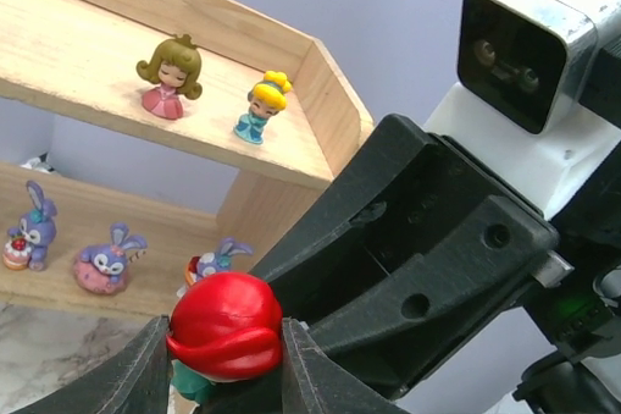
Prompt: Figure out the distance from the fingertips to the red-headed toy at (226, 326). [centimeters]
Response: 1.8

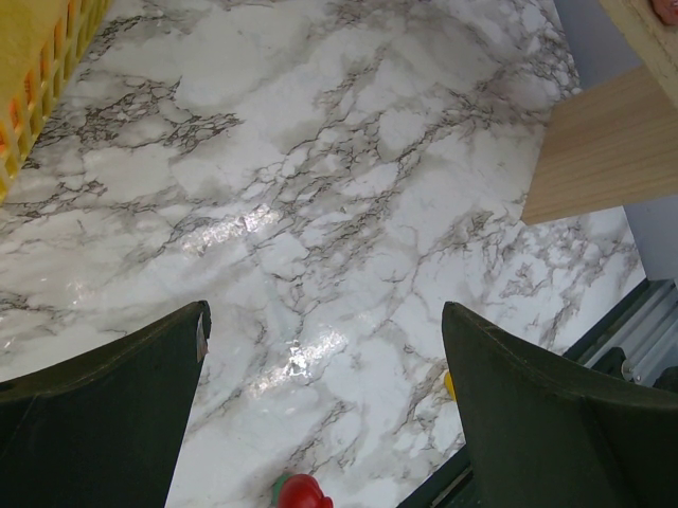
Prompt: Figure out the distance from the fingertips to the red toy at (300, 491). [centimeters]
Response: 21.3

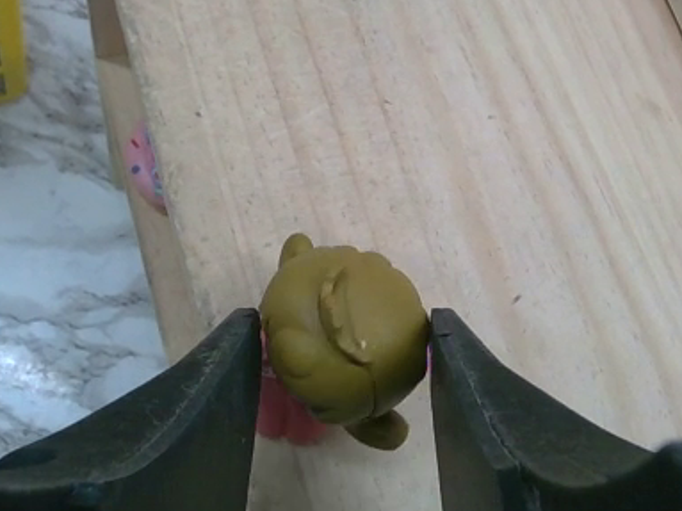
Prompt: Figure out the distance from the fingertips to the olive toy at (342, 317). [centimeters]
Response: 2.0

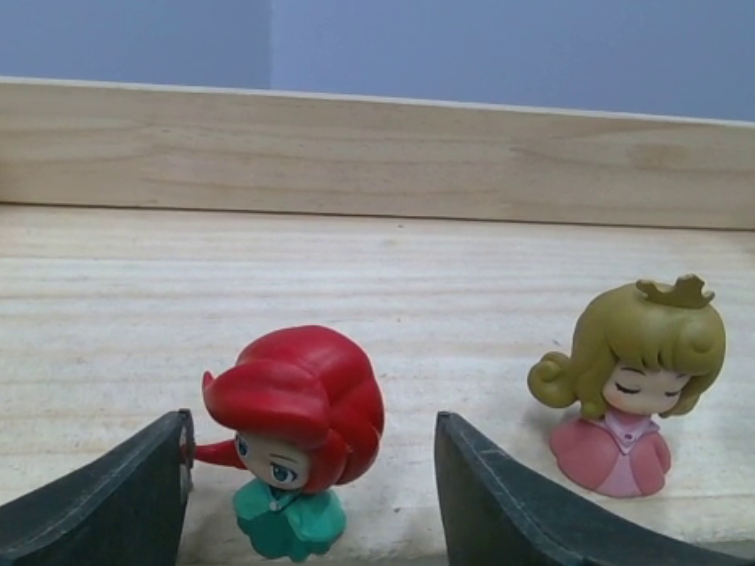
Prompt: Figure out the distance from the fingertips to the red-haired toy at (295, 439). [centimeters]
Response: 3.2

